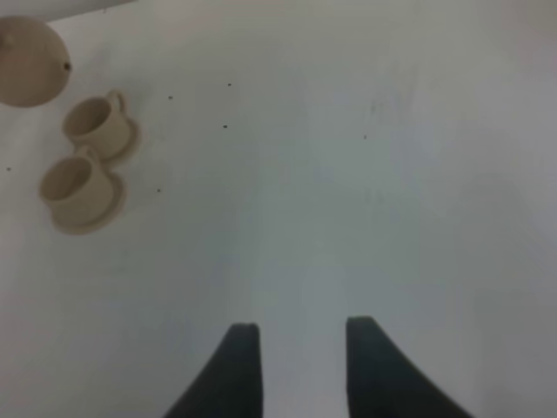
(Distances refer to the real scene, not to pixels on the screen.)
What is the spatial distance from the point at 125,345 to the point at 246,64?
0.256 metres

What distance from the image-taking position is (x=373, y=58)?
0.416m

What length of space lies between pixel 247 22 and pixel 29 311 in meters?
0.311

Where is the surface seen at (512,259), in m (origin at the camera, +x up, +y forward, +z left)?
(-0.026, 0.291, -0.130)

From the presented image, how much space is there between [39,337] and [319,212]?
0.199 metres

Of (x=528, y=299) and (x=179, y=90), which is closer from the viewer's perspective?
(x=528, y=299)

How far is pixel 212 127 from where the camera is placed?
418 millimetres

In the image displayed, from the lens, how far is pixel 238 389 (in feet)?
0.291

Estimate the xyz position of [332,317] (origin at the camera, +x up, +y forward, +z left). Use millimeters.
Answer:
(-60, 297, -32)

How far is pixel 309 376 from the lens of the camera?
0.924 feet

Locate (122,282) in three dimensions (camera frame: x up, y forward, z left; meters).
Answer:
(-0.047, 0.352, 0.103)

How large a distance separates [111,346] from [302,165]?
17.2 centimetres

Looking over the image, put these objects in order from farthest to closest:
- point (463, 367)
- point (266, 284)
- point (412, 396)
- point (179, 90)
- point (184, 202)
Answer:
point (179, 90), point (184, 202), point (266, 284), point (463, 367), point (412, 396)

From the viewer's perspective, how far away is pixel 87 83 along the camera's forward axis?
19.70 inches

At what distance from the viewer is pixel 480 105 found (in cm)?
36.0

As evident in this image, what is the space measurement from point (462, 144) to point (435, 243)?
0.078m

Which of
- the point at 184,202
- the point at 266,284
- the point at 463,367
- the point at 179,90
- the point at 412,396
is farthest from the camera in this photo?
the point at 179,90

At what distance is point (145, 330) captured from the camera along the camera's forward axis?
32.5 cm

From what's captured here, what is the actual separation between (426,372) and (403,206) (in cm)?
10.4

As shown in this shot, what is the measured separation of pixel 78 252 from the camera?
1.239ft

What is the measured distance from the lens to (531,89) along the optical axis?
1.173ft

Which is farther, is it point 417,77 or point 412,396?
point 417,77

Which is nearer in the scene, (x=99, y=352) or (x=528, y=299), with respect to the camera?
(x=528, y=299)
